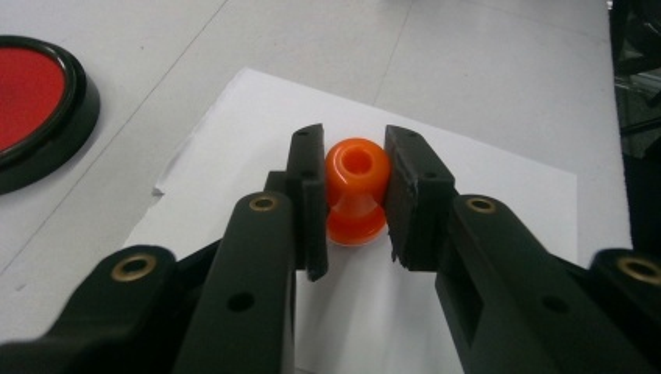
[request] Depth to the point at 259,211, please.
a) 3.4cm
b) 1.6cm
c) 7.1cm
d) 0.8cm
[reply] c
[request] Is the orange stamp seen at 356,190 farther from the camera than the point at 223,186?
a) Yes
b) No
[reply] b
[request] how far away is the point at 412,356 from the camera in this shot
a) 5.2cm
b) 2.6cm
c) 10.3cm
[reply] c
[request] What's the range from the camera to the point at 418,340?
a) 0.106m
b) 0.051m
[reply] a
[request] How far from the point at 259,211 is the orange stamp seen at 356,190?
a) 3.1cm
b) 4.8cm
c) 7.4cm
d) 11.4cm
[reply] a
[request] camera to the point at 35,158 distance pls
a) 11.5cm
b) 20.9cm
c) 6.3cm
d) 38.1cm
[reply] a
